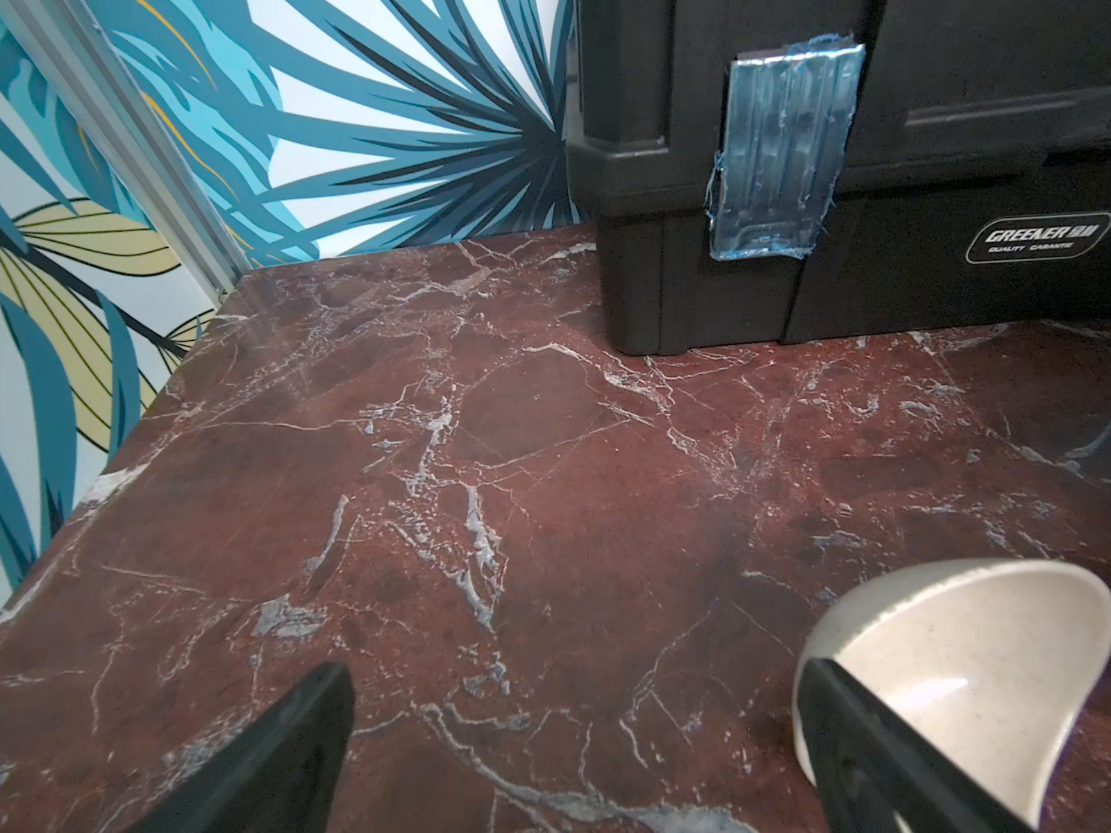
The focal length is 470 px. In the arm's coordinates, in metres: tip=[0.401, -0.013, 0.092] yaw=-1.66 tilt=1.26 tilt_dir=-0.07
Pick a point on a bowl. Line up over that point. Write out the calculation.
Bowl: at (976, 650)
Going straight down, the gripper lands at: (592, 765)
Gap right in the image ≈ 0.103 m
Gap up in the image ≈ 0.013 m
Image right, in the arm's axes = (cos(yaw), sin(yaw)) = (cos(-1.66), sin(-1.66)) = (-0.089, -0.996)
Image up, in the arm's axes = (-sin(yaw), cos(yaw)) = (0.996, -0.089)
Move = gap right · image right + gap up · image up = 0.103 · (-0.089, -0.996) + 0.013 · (0.996, -0.089) = (0.004, -0.104) m
New position = tip + move = (0.401, -0.013) + (0.004, -0.104) = (0.405, -0.117) m
Length of the move = √(0.004² + (-0.104)²) = 0.104 m
Lined up already (within 0.02 m)? 0.104 ≥ 0.02, so no
